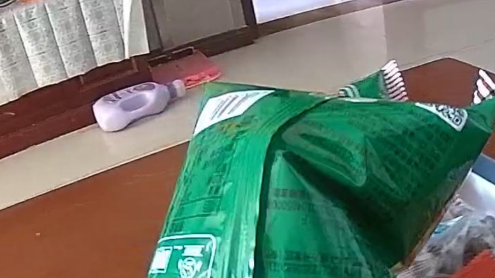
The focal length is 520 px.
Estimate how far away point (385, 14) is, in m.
2.458
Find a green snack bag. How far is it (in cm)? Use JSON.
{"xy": [304, 197], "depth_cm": 11.1}
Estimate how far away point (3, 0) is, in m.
1.798
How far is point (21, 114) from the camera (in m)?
1.708
